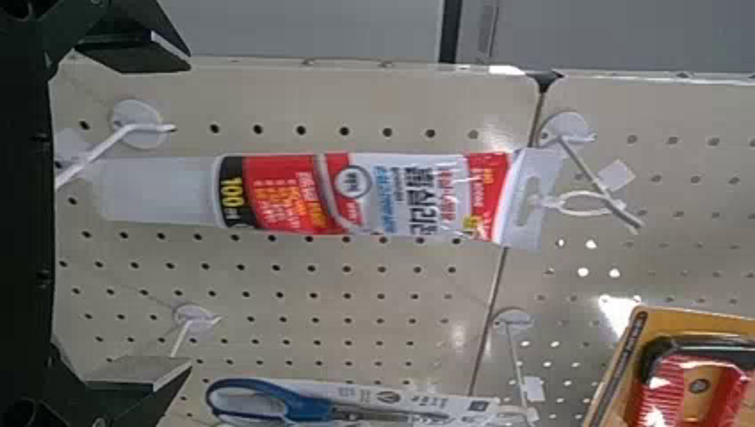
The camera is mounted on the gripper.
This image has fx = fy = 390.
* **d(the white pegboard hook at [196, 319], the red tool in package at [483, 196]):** 28.3 cm.
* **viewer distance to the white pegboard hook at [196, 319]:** 33.9 cm.
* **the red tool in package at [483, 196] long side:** 19.6 cm.
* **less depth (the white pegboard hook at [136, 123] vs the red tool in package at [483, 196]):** The red tool in package.
